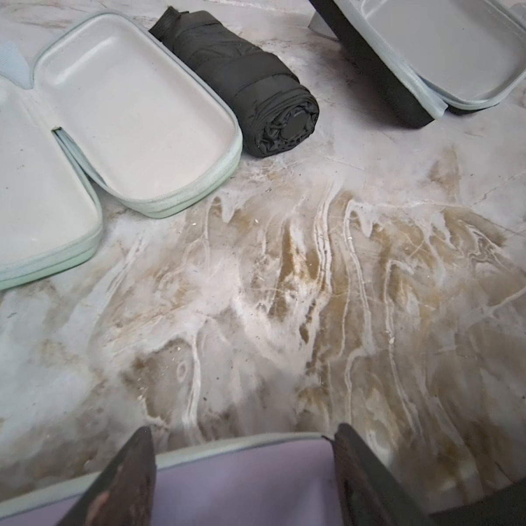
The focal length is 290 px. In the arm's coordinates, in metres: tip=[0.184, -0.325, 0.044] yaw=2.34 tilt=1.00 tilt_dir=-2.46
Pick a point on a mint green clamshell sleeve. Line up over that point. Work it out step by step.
Mint green clamshell sleeve: pixel (36, 150)
Going straight down, the gripper lands at: (234, 444)
Gap right in the image ≈ -0.131 m
Gap up in the image ≈ 0.154 m
Image right, in the arm's axes = (cos(yaw), sin(yaw)) = (cos(2.34), sin(2.34)) = (-0.696, 0.718)
Image up, in the arm's axes = (-sin(yaw), cos(yaw)) = (-0.718, -0.696)
Move = gap right × image right + gap up × image up = -0.131 × (-0.696, 0.718) + 0.154 × (-0.718, -0.696) = (-0.019, -0.201) m
Target = tip + move = (0.184, -0.325) + (-0.019, -0.201) = (0.165, -0.526) m
Distance to move = √((-0.019)² + (-0.201)²) = 0.202 m
Lined up to begin with (within 0.02 m)? 0.202 ≥ 0.02, so no
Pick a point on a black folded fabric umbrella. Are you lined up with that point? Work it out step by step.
Black folded fabric umbrella: pixel (241, 86)
Going straight down, the gripper lands at: (234, 444)
Gap right in the image ≈ -0.003 m
Gap up in the image ≈ 0.195 m
Image right, in the arm's axes = (cos(yaw), sin(yaw)) = (cos(2.34), sin(2.34)) = (-0.696, 0.718)
Image up, in the arm's axes = (-sin(yaw), cos(yaw)) = (-0.718, -0.696)
Move = gap right × image right + gap up × image up = -0.003 × (-0.696, 0.718) + 0.195 × (-0.718, -0.696) = (-0.138, -0.138) m
Target = tip + move = (0.184, -0.325) + (-0.138, -0.138) = (0.046, -0.463) m
Distance to move = √((-0.138)² + (-0.138)²) = 0.195 m
Lined up (within 0.02 m)? 0.195 ≥ 0.02, so no
